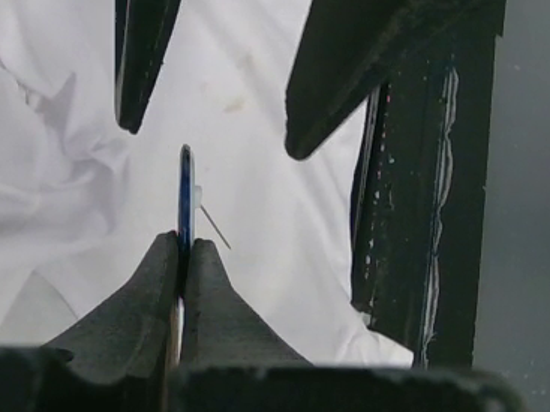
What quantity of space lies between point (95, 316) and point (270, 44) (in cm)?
35.4

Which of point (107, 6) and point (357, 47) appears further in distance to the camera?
point (107, 6)

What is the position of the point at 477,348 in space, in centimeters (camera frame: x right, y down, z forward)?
(16.5, 11.7, 50.5)

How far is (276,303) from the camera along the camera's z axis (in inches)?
16.08

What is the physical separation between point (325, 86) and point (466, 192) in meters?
0.413

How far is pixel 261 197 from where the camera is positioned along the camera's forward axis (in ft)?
1.348

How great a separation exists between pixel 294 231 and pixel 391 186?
0.100 metres

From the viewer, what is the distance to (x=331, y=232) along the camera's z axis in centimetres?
43.3

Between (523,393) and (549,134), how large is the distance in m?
0.240

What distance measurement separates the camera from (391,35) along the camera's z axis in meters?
0.111

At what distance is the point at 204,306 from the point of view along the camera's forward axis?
98 mm

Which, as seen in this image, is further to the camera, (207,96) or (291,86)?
(207,96)

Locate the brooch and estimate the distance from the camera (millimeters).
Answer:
[185, 188], 141 millimeters

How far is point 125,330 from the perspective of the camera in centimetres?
8.6

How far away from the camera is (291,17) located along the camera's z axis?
0.435m

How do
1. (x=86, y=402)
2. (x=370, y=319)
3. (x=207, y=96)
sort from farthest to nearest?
1. (x=370, y=319)
2. (x=207, y=96)
3. (x=86, y=402)

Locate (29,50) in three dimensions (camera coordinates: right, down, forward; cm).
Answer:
(-13.5, -8.6, 30.7)

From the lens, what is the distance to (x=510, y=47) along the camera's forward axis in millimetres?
565
